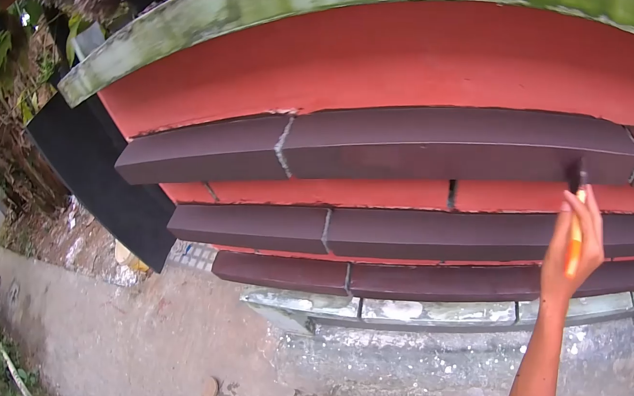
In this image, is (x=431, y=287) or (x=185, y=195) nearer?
(x=431, y=287)

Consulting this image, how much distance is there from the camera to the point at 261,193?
74.0cm

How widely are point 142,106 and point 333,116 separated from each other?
46.0 centimetres

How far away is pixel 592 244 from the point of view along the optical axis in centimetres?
23.5

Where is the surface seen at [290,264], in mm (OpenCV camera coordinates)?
(-92, 217, 965)

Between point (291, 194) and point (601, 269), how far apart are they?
103.9 centimetres

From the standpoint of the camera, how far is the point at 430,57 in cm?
37.6

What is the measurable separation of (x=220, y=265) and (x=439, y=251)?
0.743 metres

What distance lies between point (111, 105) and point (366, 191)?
2.237 feet

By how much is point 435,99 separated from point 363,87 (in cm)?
11.5

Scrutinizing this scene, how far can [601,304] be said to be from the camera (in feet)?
2.306

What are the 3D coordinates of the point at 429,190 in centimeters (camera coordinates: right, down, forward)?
(22.9, -1.6, 58.0)

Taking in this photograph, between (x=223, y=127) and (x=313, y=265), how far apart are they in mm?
541

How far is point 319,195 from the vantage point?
693 mm

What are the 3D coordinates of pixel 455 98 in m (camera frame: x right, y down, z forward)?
(0.207, -0.155, 0.400)

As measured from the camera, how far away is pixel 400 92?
0.424 meters

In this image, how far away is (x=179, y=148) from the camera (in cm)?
59.2

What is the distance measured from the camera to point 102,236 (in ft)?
9.978

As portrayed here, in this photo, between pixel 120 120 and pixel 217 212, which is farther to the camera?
pixel 217 212

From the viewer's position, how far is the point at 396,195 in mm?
620

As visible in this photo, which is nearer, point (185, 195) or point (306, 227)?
point (306, 227)
